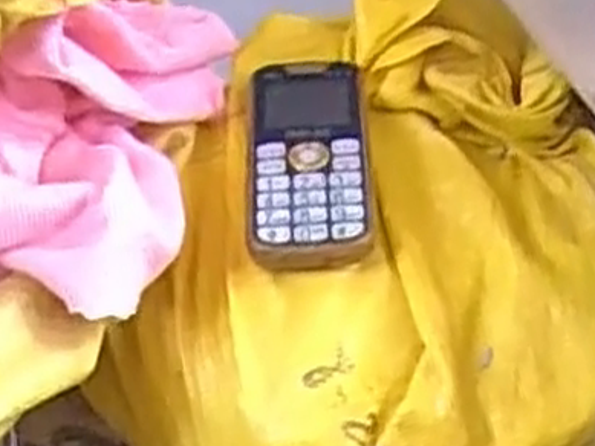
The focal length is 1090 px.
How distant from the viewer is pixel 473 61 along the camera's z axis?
597 mm

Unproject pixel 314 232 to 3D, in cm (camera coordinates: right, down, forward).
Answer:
(0.8, 0.5, 50.4)

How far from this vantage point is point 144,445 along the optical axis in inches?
21.32

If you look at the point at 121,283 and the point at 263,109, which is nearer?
the point at 121,283

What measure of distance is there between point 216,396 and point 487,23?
0.904ft

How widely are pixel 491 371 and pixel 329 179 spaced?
12.2 cm

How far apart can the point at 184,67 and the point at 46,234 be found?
0.466 feet

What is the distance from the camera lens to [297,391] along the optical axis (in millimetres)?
477

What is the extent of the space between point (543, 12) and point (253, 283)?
0.224 meters

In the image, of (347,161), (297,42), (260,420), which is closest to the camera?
(260,420)

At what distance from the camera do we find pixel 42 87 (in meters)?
0.503

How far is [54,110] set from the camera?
0.522 meters

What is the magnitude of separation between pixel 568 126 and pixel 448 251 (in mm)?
125

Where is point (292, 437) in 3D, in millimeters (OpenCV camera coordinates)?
(-1, 92, 470)

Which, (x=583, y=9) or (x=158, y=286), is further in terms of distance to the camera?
(x=583, y=9)

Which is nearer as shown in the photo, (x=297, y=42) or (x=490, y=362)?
(x=490, y=362)

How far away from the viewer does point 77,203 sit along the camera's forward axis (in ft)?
1.537

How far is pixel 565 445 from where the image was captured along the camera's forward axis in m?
0.471

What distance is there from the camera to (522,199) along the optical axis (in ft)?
1.841

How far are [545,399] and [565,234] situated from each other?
9.4 cm

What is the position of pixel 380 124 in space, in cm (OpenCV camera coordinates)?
(4.4, -5.3, 57.9)

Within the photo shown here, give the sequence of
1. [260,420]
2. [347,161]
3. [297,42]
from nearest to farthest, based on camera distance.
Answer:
[260,420] < [347,161] < [297,42]

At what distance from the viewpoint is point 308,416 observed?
473mm
